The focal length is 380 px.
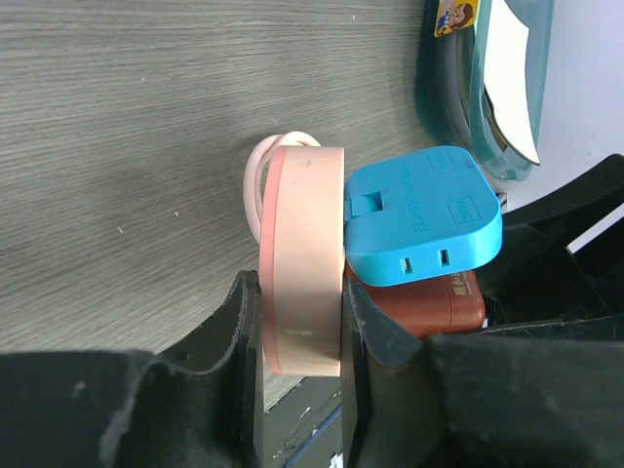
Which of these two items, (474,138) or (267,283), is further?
(474,138)

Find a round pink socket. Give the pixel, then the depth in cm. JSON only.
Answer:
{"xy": [304, 253], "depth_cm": 12.6}

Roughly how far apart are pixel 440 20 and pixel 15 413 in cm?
48.8

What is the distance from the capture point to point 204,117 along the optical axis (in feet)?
0.797

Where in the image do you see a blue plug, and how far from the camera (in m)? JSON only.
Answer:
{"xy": [421, 214], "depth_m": 0.137}

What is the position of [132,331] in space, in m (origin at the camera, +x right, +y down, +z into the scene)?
(-0.104, 0.054, 0.218)

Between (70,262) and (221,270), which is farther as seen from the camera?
(221,270)

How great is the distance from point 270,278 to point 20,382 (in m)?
0.095

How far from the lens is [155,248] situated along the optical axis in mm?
225

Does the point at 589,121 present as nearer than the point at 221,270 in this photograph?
No

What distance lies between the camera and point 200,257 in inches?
9.77

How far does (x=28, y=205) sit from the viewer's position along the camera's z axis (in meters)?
0.178

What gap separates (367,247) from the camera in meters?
0.135

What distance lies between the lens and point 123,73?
20.5 centimetres

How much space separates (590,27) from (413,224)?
64.4 cm

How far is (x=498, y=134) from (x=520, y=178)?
0.108 m

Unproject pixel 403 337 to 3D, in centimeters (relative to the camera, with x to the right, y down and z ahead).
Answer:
(2.0, 2.2, 8.5)

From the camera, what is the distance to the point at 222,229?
10.22 inches

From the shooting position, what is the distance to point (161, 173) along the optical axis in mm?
225
